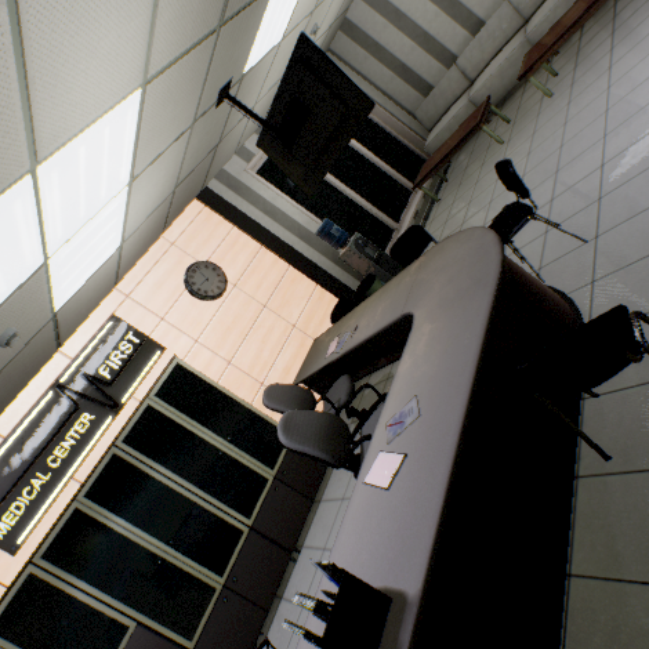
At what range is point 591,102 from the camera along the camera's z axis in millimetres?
5146

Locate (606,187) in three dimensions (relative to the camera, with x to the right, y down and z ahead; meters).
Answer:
(2.31, -1.14, 3.91)

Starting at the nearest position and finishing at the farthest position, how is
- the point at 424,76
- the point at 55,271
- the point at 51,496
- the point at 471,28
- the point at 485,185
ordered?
the point at 55,271 → the point at 51,496 → the point at 485,185 → the point at 471,28 → the point at 424,76

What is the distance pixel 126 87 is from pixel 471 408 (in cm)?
274

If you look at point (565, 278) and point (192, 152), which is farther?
point (192, 152)

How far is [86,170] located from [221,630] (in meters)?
4.01

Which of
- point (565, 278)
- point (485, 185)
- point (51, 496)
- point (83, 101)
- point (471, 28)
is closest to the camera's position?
point (83, 101)

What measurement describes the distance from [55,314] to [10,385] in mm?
812

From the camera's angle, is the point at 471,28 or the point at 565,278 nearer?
the point at 565,278

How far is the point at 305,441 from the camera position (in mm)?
3231

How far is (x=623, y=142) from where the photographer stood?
13.5 ft

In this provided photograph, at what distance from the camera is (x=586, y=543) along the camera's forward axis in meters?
2.24

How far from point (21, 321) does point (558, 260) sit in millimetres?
4354

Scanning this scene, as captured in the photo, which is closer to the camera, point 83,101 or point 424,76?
point 83,101

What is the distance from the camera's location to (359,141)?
28.7 ft

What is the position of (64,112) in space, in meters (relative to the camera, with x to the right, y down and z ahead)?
(-1.36, -1.10, 2.17)

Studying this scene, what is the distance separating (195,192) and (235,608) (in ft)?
16.3

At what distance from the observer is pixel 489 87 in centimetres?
787

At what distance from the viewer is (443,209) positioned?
753 cm

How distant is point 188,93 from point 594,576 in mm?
4117

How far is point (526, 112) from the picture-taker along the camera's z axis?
686 centimetres

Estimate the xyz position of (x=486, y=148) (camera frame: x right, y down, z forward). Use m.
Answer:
(2.61, -2.89, 7.52)

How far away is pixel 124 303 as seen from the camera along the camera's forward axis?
17.0 ft
